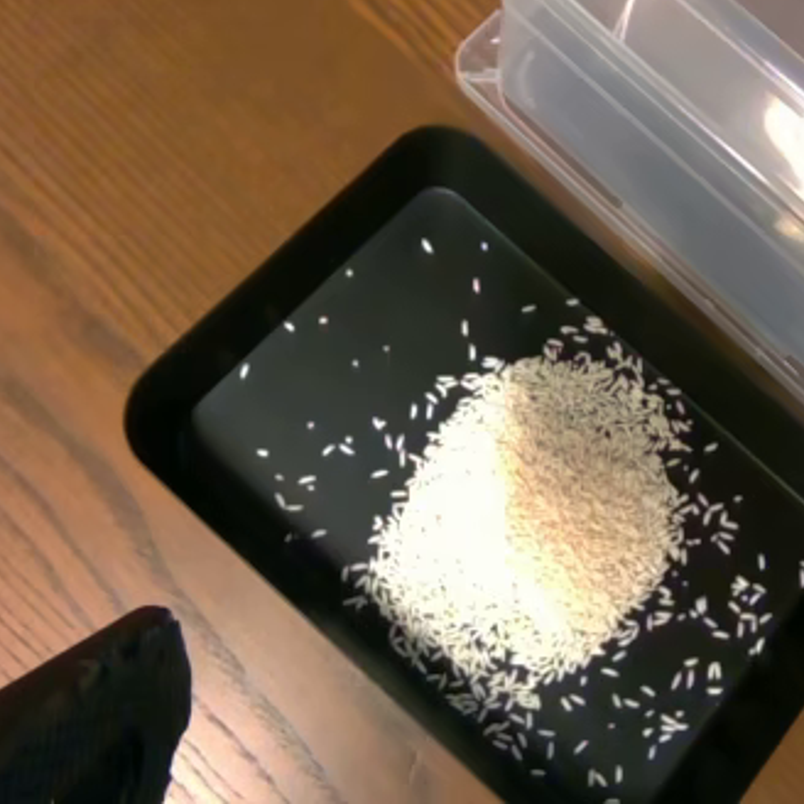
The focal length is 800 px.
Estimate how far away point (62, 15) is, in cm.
37.4
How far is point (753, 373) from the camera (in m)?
0.370
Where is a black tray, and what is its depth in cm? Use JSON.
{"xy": [442, 202], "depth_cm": 37.2}
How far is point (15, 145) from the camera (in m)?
0.356
